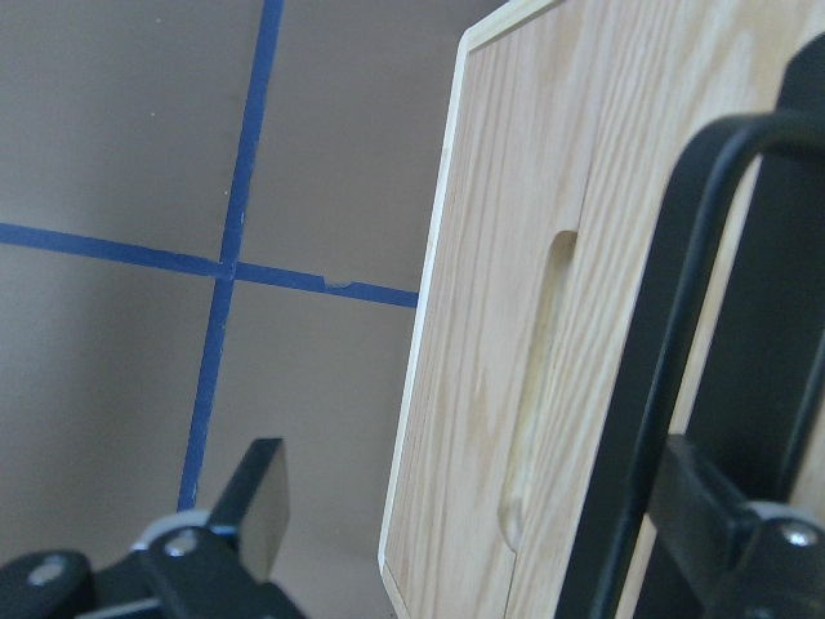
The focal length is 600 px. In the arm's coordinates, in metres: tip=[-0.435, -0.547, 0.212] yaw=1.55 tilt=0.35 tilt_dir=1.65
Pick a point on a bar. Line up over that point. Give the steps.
Bar: at (672, 387)
Spot straight below the gripper: (331, 319)
Error right in the image ≈ 0.026 m
Error up in the image ≈ 0.028 m, after correcting for the viewing angle (in raw pixels, the point is below the landing spot)
Image right, in the arm's axes = (cos(yaw), sin(yaw)) = (cos(1.55), sin(1.55)) = (0.021, 1.000)
Image up, in the arm's axes = (-sin(yaw), cos(yaw)) = (-1.000, 0.021)
Move = error right × image right + error up × image up = 0.026 × (0.021, 1.000) + 0.028 × (-1.000, 0.021) = (-0.027, 0.027) m
Goal = tip + move = (-0.435, -0.547) + (-0.027, 0.027) = (-0.462, -0.520) m
Distance to move = √((-0.027)² + 0.027²) = 0.038 m
Lined up before the move (within 0.02 m)? 0.038 ≥ 0.02, so no
